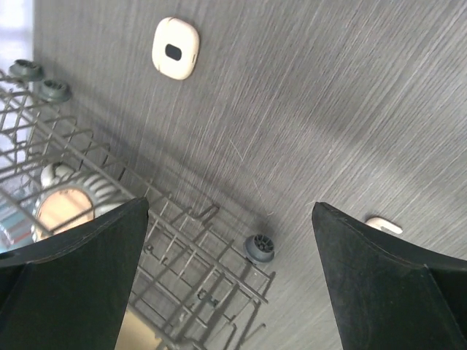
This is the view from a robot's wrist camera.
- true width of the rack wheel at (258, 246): 1.3 in
